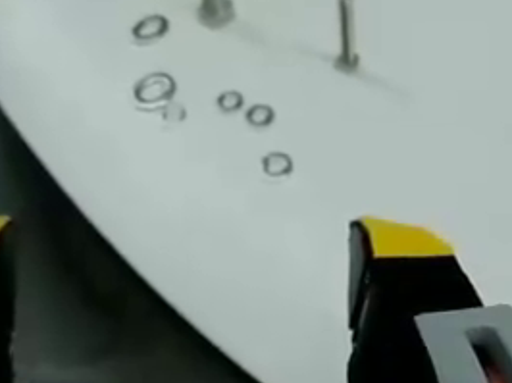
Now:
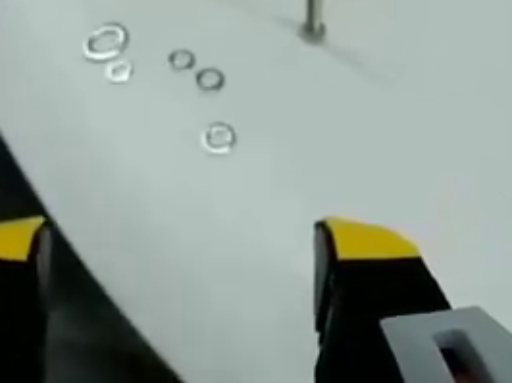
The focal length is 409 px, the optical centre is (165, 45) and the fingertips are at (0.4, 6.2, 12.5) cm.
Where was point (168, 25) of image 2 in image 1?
[212, 71]
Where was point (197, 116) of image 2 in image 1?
[252, 149]
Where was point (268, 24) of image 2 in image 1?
[306, 59]
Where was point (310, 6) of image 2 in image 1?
[345, 39]
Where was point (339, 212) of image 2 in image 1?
[377, 214]
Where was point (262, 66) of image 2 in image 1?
[306, 99]
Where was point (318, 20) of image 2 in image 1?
[352, 51]
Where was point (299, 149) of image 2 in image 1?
[349, 168]
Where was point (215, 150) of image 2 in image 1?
[273, 177]
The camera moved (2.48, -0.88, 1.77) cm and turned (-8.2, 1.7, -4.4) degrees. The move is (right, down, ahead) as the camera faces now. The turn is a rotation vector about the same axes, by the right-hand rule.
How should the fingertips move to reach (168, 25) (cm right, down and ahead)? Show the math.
Match in image 1: (212, 71)
Lens distortion: small
With the camera's turn undone = (212, 71) rotated by (8.2, -1.7, 4.4) degrees = (200, 15)
Shift in x = 200 - 168 = 32 px
Pixels from centre = 200 - 165 = 35 px
Depth = (focal length * move right - pixels from centre * move ahead) / shift = (409 * 2.48 - 35 * 1.77) / 32 = (1014.32 - 61.95) / 32 = 952.37 / 32 = 29.8 cm
Right of the camera = (x - centre x) * depth / focal length = (168 - 165) * 29.8 / 409 = 0.2 cm
Down from the camera = (y - centre y) * depth / focal length = (25 - 45) * 29.8 / 409 = -1.5 cm
From the fingertips = (right, down, depth) - fingertips = (0.2, -1.5, 29.8) - (0.4, 6.2, 12.5) = (-0.2, -7.7, 17.3) cm
Between the fingers? no
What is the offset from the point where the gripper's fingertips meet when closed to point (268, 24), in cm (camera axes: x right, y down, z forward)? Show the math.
Match in image 1: (306, 59)
Lens distortion: too large to triangulate
Estimated depth ≈ 27.4 cm
Right of the camera ≈ 7.1 cm
Down from the camera ≈ -1.5 cm
From the fingertips = (right, down, depth) - fingertips = (7.1, -1.5, 27.4) - (0.4, 6.2, 12.5) = (6.7, -7.7, 14.9) cm
Between the fingers? no
